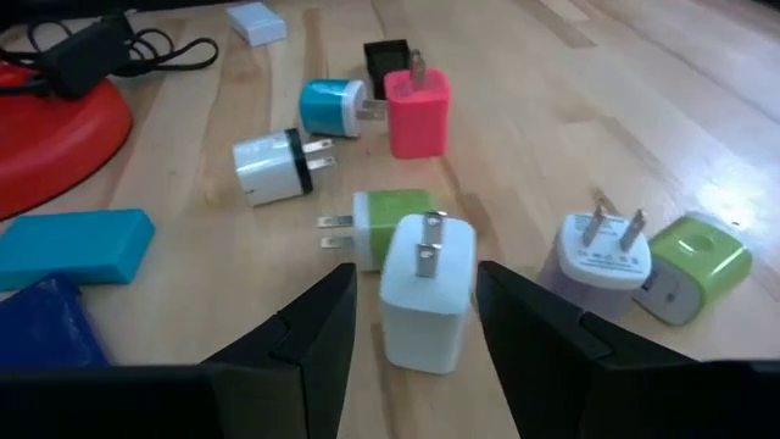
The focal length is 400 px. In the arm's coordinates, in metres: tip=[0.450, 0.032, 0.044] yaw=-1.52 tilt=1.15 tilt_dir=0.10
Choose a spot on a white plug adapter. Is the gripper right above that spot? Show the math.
White plug adapter: at (425, 290)
Going straight down, the gripper lands at: (429, 312)
Error right in the image ≈ 0.000 m
Error up in the image ≈ 0.005 m
Image right, in the arm's axes = (cos(yaw), sin(yaw)) = (cos(-1.52), sin(-1.52)) = (0.051, -0.999)
Image up, in the arm's axes = (-sin(yaw), cos(yaw)) = (0.999, 0.051)
Move = error right × image right + error up × image up = 0.000 × (0.051, -0.999) + 0.005 × (0.999, 0.051) = (0.005, 0.000) m
Goal = tip + move = (0.450, 0.032) + (0.005, 0.000) = (0.455, 0.032) m
Distance to move = √(0.005² + 0.000²) = 0.005 m
Lined up (within 0.02 m)? 0.005 < 0.02, so yes
